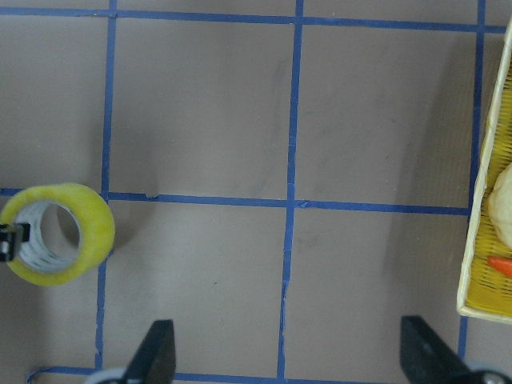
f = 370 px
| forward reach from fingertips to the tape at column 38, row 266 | 25 cm. |
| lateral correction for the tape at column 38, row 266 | Left. |
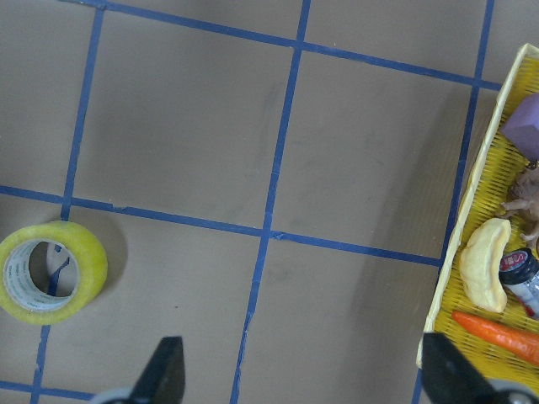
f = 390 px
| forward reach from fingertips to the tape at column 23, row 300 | 27 cm. |
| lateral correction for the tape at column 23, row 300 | Left. |
